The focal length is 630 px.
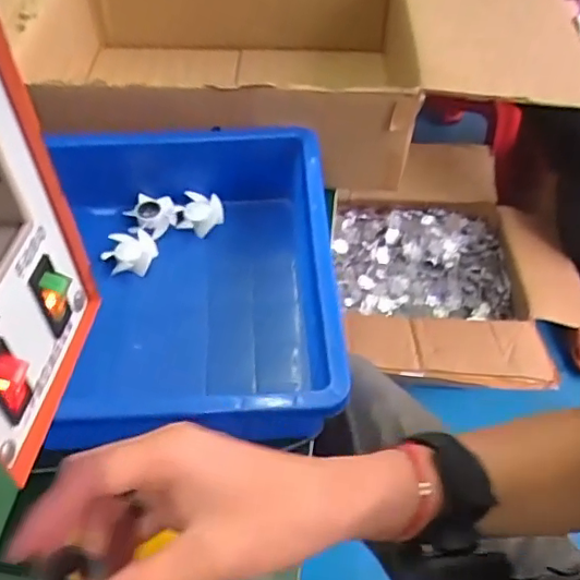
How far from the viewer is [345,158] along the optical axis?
62.3 centimetres

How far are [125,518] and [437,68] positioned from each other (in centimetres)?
100.6

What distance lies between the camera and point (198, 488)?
26.6 centimetres

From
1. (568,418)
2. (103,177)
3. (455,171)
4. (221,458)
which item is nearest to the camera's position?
(221,458)

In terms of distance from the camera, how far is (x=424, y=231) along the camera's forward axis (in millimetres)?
1415

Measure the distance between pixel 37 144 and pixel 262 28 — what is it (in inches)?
25.07

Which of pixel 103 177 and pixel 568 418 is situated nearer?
pixel 568 418

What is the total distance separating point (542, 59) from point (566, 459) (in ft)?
3.825

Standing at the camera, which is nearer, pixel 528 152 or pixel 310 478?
pixel 310 478

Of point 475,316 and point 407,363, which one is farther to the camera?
point 475,316

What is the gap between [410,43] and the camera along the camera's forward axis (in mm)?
1001

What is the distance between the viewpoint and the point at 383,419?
0.590 meters

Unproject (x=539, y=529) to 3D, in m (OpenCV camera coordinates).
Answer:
(0.148, 0.142, 0.374)

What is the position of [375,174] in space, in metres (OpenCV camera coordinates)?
(0.087, -0.117, 0.641)

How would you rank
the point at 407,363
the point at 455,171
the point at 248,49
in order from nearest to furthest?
the point at 248,49, the point at 407,363, the point at 455,171

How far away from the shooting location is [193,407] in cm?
39.7

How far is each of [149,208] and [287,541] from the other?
40.0 cm

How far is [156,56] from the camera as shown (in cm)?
79.9

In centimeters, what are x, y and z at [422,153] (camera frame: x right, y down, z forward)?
(30.7, -31.8, 145.9)

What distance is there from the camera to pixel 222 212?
1.967ft

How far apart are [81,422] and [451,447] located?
0.738ft

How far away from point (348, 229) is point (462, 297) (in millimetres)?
298

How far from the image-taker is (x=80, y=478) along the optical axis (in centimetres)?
26.1
